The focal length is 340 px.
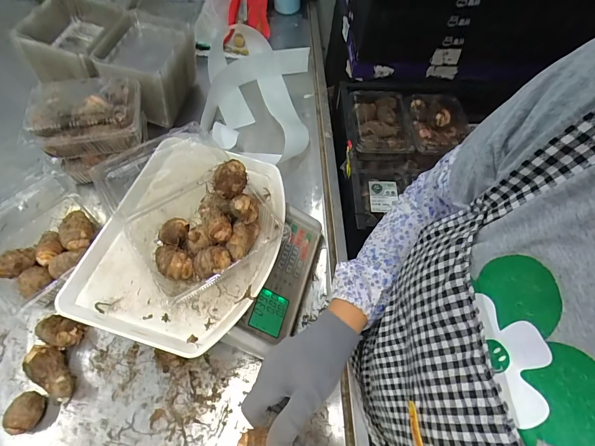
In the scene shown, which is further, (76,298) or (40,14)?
(40,14)

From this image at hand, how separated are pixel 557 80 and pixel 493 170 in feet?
0.23

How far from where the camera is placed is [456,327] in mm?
239

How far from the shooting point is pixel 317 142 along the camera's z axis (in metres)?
0.69

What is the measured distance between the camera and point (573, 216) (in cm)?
18.5

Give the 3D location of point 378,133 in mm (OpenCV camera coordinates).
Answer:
(175, -194, 726)

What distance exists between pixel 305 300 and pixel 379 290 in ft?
0.70

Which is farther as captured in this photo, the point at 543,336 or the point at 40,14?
the point at 40,14

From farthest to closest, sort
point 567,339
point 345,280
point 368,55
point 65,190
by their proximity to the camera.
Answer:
point 368,55 > point 65,190 > point 345,280 > point 567,339

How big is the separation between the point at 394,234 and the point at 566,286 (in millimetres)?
217

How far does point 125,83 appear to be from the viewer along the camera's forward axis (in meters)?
0.58

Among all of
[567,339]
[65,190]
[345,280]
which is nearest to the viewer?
[567,339]

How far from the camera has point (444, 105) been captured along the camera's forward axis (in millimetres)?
769

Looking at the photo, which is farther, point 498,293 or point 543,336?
point 498,293

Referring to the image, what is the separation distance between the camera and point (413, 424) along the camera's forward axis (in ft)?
0.88

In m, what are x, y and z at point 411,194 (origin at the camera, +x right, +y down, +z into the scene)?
(0.140, -0.036, 0.414)

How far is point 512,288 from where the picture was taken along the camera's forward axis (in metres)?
0.21

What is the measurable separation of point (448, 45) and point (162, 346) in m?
0.77

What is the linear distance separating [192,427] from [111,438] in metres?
0.11

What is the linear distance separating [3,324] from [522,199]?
69.7 centimetres

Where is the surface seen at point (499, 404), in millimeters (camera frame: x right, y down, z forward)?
(120, 108, 201)

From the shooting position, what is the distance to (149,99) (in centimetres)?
65.6

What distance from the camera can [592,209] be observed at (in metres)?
0.18
